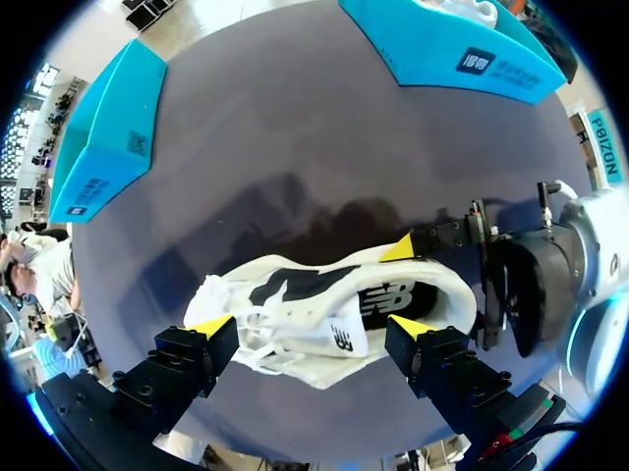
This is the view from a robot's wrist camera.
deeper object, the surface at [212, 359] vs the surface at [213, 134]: surface at [213, 134]
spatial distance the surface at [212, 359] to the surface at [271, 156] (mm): 220
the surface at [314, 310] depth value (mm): 128
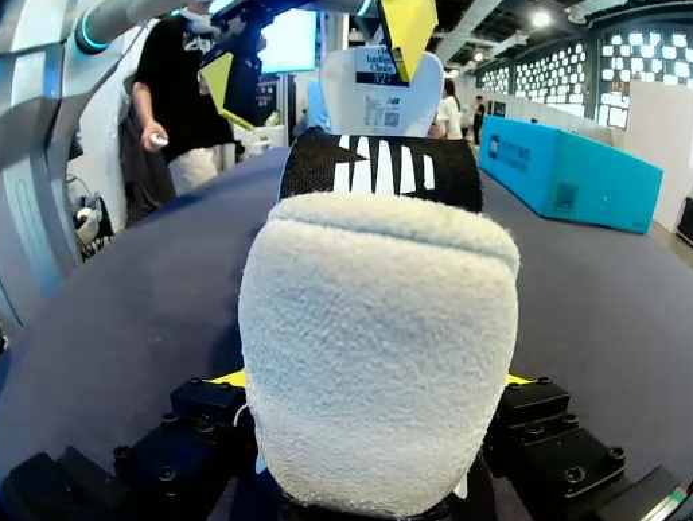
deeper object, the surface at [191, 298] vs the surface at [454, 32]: surface at [454, 32]
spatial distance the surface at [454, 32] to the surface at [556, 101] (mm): 3109
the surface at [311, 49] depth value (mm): 1474
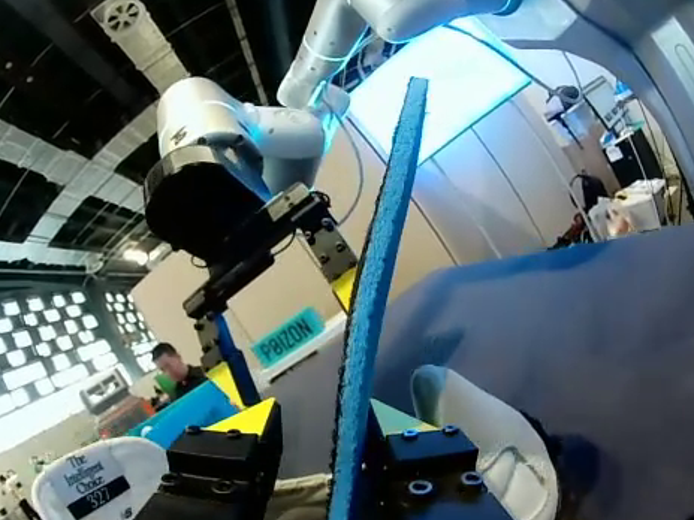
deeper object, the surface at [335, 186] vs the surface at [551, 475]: surface at [335, 186]
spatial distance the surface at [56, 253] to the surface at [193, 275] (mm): 6382
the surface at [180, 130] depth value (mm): 254
